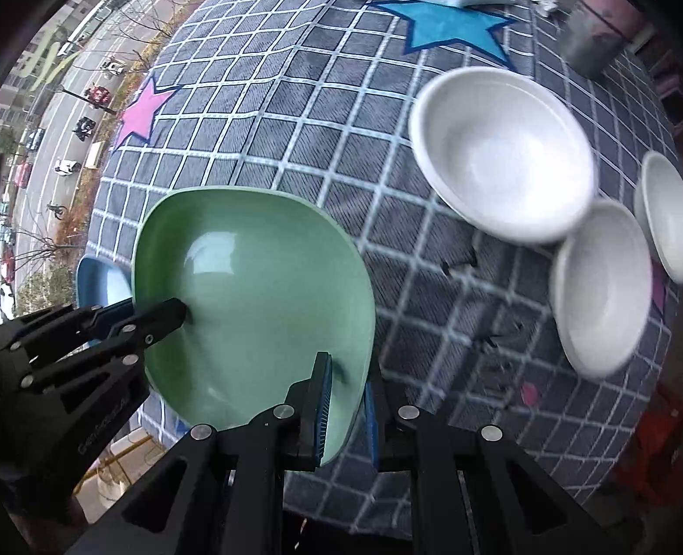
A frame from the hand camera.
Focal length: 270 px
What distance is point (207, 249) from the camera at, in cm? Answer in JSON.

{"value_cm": 15.2}

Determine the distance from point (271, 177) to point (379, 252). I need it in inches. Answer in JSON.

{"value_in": 3.9}

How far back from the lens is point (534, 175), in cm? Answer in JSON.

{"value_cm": 15.5}

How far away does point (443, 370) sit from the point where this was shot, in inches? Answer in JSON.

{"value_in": 6.8}

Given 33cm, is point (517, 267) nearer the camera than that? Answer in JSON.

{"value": true}

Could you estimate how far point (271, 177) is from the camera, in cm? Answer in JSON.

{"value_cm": 19.1}

